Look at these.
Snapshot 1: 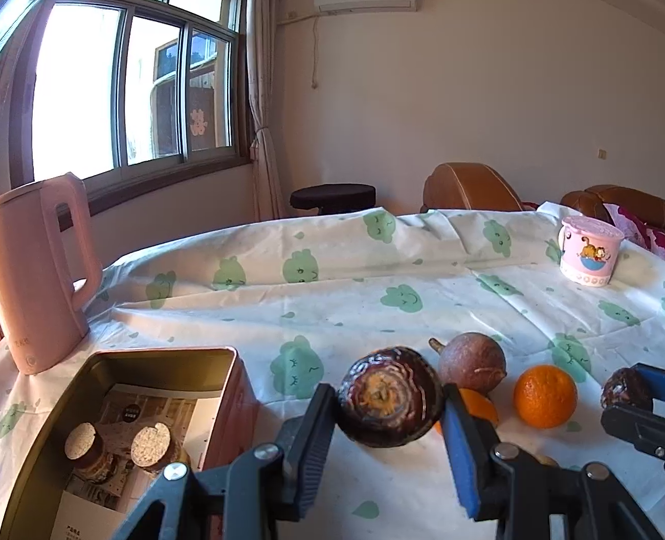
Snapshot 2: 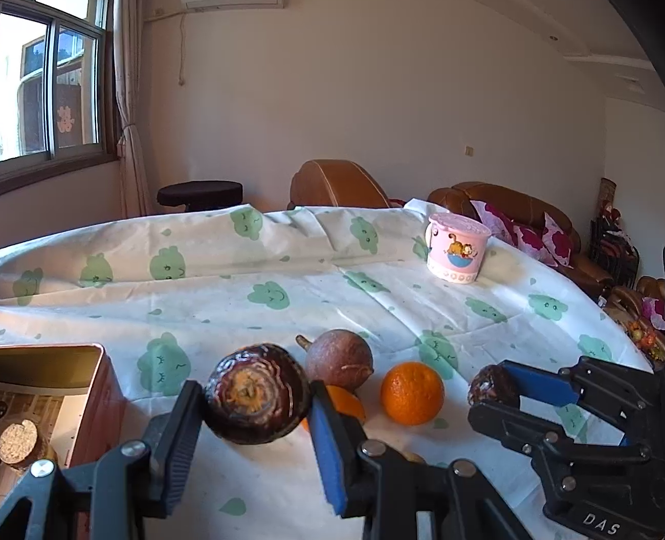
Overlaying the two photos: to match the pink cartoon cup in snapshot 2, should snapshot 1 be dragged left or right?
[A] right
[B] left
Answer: [B]
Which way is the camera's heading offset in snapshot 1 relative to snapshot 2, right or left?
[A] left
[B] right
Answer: [A]
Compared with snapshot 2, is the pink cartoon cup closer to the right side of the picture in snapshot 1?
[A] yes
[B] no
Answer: [A]
